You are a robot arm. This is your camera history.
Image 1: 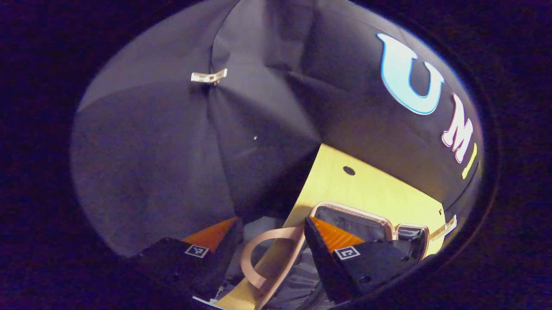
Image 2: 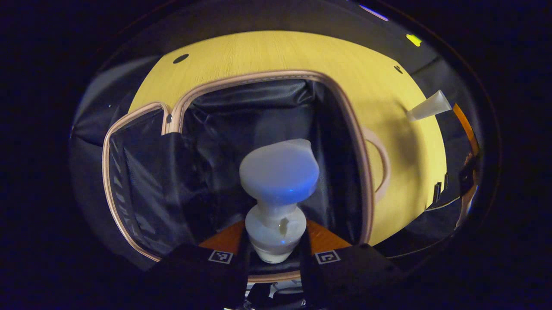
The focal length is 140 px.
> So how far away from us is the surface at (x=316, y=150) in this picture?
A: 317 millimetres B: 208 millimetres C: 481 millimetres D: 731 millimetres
B: 208 millimetres
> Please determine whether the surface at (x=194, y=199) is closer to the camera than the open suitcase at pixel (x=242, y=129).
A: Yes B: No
A: Yes
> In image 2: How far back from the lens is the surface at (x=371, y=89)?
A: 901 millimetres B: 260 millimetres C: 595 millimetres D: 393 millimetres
B: 260 millimetres
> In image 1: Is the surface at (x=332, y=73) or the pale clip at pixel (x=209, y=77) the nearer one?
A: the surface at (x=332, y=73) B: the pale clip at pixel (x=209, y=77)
B: the pale clip at pixel (x=209, y=77)
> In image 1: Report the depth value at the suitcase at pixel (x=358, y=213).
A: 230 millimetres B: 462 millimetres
A: 230 millimetres
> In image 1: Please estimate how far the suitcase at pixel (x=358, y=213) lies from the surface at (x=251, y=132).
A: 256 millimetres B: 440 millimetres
B: 440 millimetres
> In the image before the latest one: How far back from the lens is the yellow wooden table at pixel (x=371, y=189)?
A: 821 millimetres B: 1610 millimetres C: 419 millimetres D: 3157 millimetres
C: 419 millimetres
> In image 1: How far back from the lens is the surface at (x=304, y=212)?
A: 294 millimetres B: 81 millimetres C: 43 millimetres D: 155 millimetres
A: 294 millimetres
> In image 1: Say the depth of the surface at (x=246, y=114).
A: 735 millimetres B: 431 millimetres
B: 431 millimetres
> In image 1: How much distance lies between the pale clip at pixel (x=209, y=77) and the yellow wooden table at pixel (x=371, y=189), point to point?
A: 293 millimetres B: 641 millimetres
B: 641 millimetres
